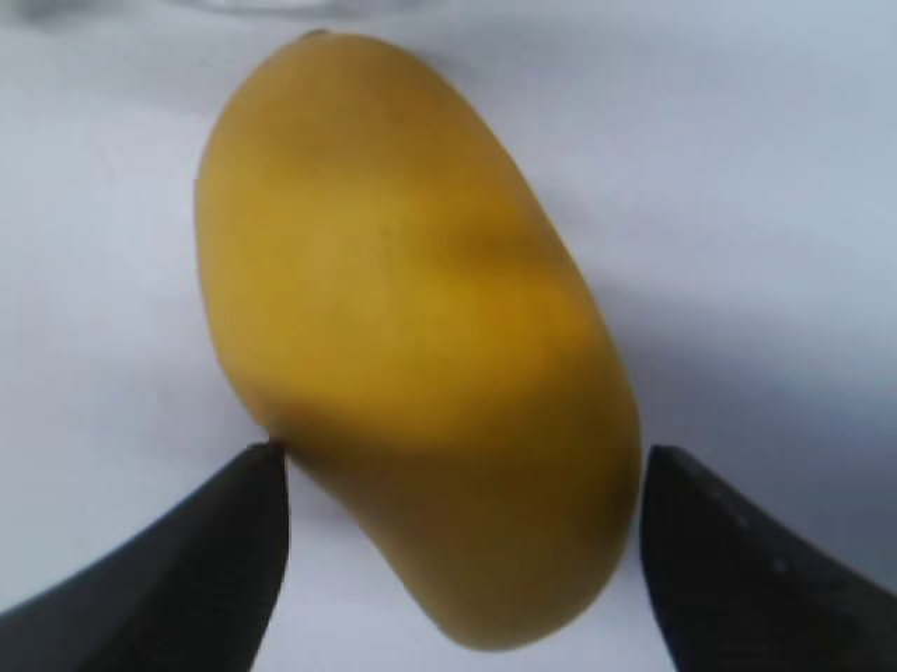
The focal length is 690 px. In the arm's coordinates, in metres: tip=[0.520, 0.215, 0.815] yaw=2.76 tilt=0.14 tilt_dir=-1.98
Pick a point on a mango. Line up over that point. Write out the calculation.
Mango: at (440, 371)
Spot straight below the gripper: (464, 515)
Error right in the picture ≈ -0.005 m
Error up in the picture ≈ 0.030 m
Picture right, in the arm's axes = (cos(yaw), sin(yaw)) = (cos(2.76), sin(2.76)) = (-0.928, 0.372)
Picture up, in the arm's axes = (-sin(yaw), cos(yaw)) = (-0.372, -0.928)
Move = error right × picture right + error up × picture up = -0.005 × (-0.928, 0.372) + 0.030 × (-0.372, -0.928) = (-0.007, -0.030) m
Target = tip + move = (0.520, 0.215) + (-0.007, -0.030) = (0.513, 0.185) m
Distance to move = √((-0.007)² + (-0.030)²) = 0.031 m
Lined up before the move (within 0.02 m)? 0.031 ≥ 0.02, so no
